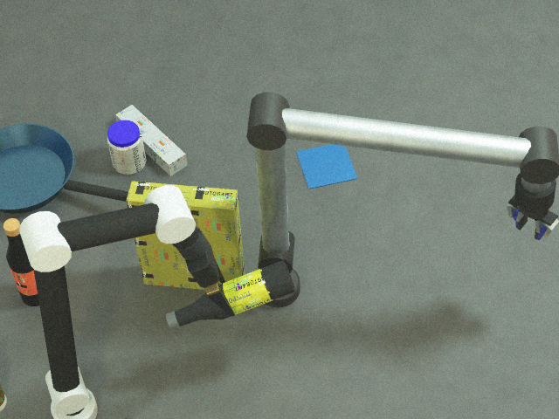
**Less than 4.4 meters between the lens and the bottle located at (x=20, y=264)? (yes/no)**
yes

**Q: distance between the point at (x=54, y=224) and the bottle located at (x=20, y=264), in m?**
Looks like 0.48 meters.

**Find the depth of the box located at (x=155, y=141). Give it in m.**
Roughly 2.47 meters from the viewpoint.

